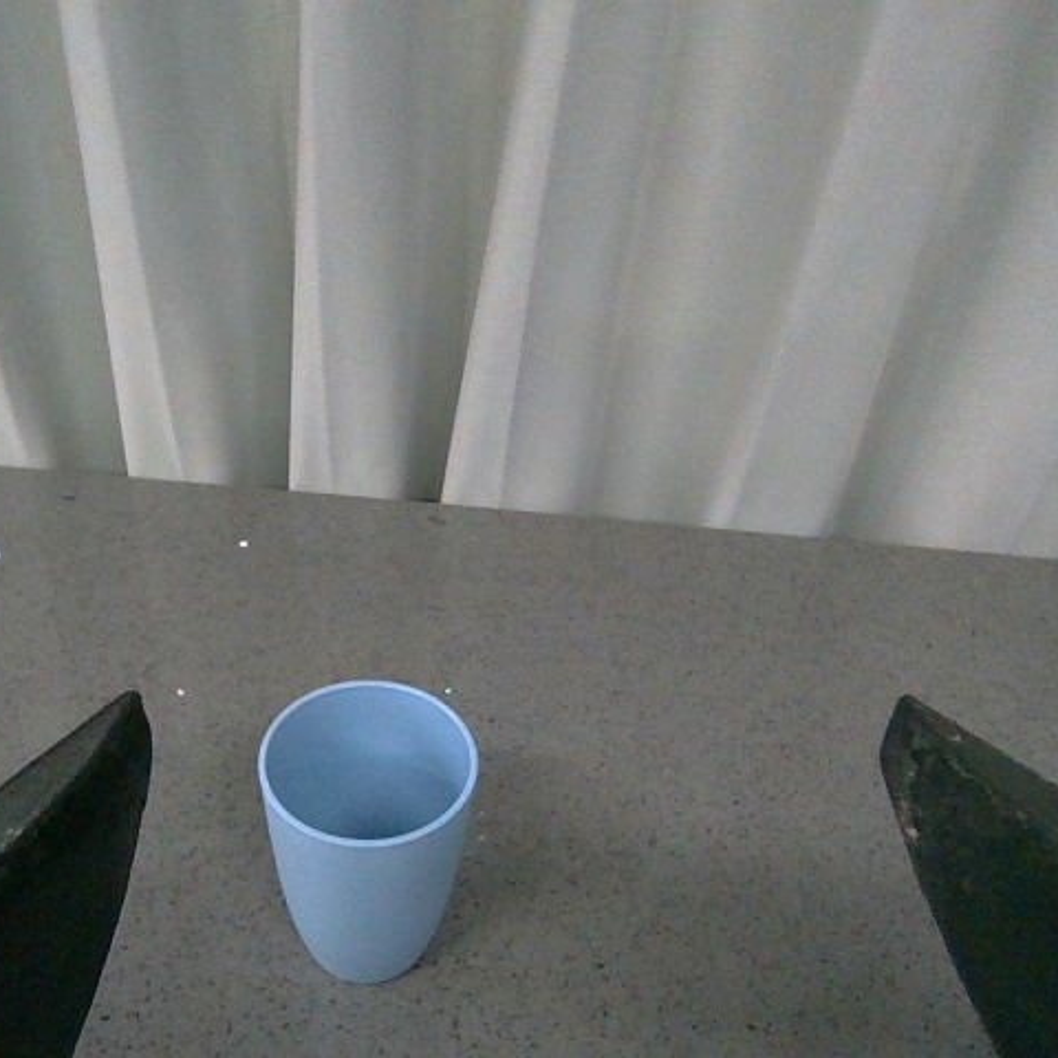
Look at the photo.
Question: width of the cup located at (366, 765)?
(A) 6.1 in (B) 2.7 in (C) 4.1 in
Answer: B

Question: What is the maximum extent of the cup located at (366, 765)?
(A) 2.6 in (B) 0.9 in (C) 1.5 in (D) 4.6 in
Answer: D

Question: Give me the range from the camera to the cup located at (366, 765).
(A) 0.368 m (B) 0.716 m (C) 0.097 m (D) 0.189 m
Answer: A

